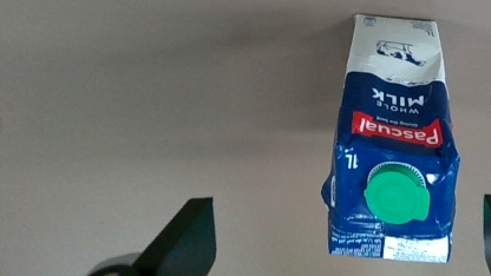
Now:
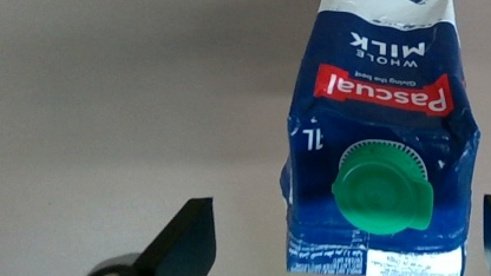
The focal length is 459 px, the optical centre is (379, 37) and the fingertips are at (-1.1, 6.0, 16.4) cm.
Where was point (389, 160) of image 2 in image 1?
[400, 175]
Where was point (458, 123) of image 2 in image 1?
[445, 152]
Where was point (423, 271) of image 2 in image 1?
[422, 254]
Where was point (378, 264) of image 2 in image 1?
[391, 249]
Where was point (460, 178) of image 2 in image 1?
[447, 189]
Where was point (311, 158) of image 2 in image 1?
[349, 174]
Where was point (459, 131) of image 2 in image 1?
[446, 157]
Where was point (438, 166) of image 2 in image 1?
[432, 180]
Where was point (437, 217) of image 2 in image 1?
[432, 214]
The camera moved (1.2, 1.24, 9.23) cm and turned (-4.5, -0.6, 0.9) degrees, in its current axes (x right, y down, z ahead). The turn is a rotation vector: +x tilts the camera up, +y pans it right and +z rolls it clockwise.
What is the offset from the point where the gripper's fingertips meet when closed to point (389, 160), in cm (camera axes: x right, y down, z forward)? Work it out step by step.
In image 1: (400, 175)
Lens distortion: small
With the camera's turn undone = (400, 175) rotated by (4.5, 0.6, -0.9) degrees = (406, 136)
Disparity in y = 136 - 160 = -24 px
Pixels from centre = 136 - 37 = 99 px
Depth = (focal length · move down - pixels from centre · move ahead) / disparity = (459 · 1.24 - 99 · 9.23) / (-24) = (569.16 - 913.77) / (-24) = -344.61 / (-24) = 14.4 cm
Right of the camera = (x - centre x) · depth / focal length = (389 - 379) · 14.4 / 459 = 0.3 cm
Down from the camera = (y - centre y) · depth / focal length = (160 - 37) · 14.4 / 459 = 3.9 cm
From the fingertips = (right, down, depth) - fingertips = (0.3, 3.9, 14.4) - (-1.1, 6.0, 16.4) = (1.4, -2.1, -2.0) cm
Between the fingers? no
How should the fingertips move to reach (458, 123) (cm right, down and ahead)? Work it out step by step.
In image 1: (445, 152)
Lens distortion: small, but the shift is too small to rely on once the turn is undone
Depth ≈ 16.4 cm
Right of the camera = (x - centre x) · depth / focal length = (458 - 379) · 16.4 / 459 = 2.8 cm
Down from the camera = (y - centre y) · depth / focal length = (123 - 37) · 16.4 / 459 = 3.1 cm
From the fingertips = (right, down, depth) - fingertips = (2.8, 3.1, 16.4) - (-1.1, 6.0, 16.4) = (3.9, -2.9, 0.0) cm
Between the fingers? no
